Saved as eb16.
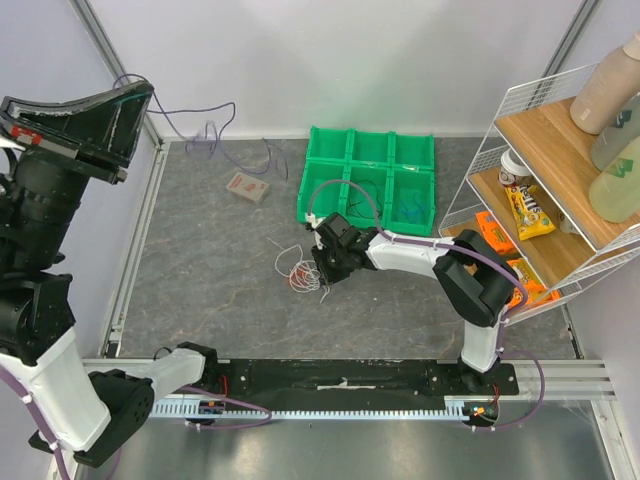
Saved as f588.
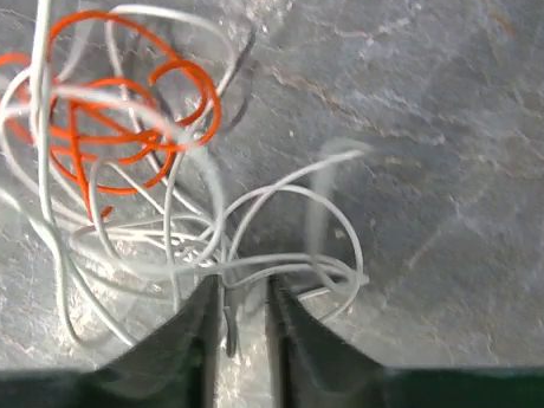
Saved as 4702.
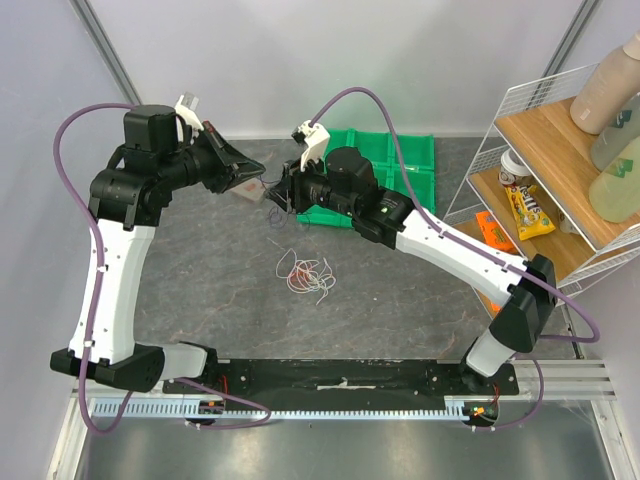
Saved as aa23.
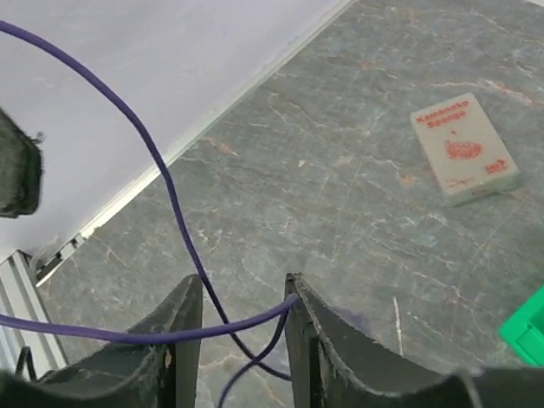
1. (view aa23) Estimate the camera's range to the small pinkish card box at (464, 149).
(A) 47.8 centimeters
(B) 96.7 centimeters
(A) 47.8 centimeters
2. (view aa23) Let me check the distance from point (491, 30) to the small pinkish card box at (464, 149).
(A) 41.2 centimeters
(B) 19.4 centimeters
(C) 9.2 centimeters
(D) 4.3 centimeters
(B) 19.4 centimeters
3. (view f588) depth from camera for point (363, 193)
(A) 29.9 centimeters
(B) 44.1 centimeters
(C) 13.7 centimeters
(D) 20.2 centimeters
(C) 13.7 centimeters
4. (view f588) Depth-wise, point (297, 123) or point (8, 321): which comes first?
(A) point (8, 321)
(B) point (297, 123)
(B) point (297, 123)
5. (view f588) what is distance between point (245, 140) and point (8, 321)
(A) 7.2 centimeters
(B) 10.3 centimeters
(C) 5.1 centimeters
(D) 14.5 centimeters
(D) 14.5 centimeters
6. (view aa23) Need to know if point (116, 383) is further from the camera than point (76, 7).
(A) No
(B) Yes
(A) No
